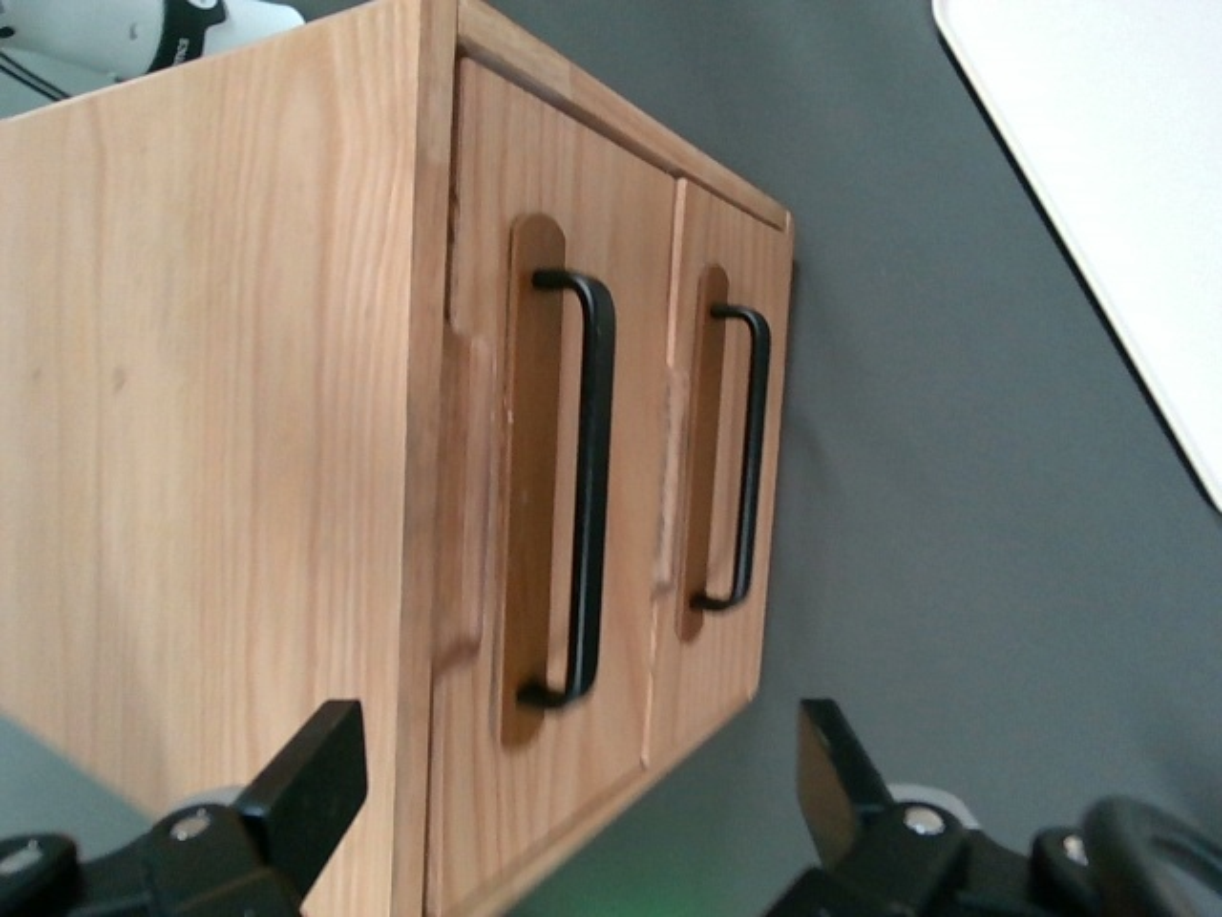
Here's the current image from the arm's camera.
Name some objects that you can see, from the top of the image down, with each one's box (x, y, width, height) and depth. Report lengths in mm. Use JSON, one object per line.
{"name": "wooden cabinet", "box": [0, 0, 792, 915], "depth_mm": 236}
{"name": "white board", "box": [934, 0, 288, 508], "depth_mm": 406}

